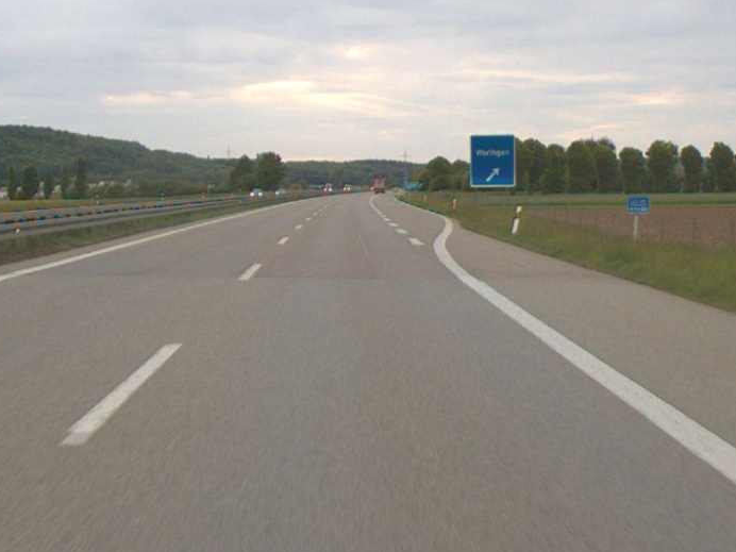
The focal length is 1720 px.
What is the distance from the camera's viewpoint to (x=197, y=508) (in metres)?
8.22

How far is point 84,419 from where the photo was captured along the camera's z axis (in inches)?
444

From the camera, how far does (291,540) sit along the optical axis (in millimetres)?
7517

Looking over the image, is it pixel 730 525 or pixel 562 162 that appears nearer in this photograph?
pixel 730 525

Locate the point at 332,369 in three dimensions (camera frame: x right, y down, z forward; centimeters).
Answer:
(-30, 75, 1459)

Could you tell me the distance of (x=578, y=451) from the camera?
10.1m

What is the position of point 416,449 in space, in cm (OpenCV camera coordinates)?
(28, 96, 1010)

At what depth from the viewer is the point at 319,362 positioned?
15283 millimetres

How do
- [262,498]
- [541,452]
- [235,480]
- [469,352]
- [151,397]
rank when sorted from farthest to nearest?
[469,352], [151,397], [541,452], [235,480], [262,498]

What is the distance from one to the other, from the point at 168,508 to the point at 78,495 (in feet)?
1.87

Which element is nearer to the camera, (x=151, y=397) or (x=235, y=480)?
(x=235, y=480)

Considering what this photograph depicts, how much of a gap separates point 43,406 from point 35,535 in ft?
14.0

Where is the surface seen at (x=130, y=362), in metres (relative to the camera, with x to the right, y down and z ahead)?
(-2.09, 0.71, 15.15)

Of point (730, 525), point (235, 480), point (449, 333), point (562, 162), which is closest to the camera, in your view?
point (730, 525)

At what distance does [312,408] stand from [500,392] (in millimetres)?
1719

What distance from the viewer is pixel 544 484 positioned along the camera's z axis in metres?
8.92

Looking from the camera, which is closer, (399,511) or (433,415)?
(399,511)

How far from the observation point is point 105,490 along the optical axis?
8.67 m

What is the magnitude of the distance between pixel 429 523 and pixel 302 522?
58cm

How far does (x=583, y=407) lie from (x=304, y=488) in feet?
12.6

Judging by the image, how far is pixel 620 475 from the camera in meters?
9.25

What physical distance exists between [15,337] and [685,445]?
8.76 m

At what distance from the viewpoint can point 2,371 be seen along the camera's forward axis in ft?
46.0
